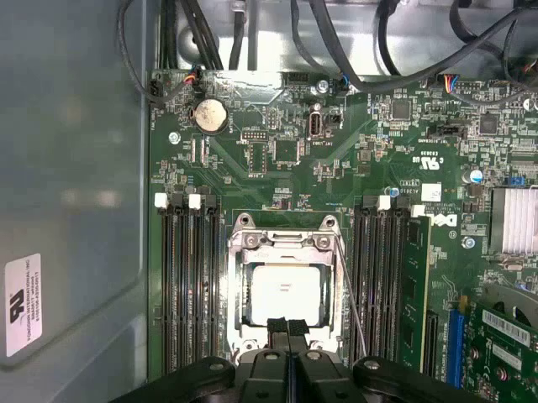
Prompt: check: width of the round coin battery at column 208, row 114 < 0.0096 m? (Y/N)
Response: N

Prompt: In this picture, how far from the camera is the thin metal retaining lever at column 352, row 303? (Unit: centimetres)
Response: 22.2 cm

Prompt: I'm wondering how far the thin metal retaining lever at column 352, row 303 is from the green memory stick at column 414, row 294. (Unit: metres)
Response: 0.040 m

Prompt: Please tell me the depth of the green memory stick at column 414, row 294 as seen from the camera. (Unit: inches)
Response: 8.0 in

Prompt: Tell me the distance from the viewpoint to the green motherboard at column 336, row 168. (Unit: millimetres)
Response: 221 mm

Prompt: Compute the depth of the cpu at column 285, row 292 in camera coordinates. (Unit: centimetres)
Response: 21.6 cm

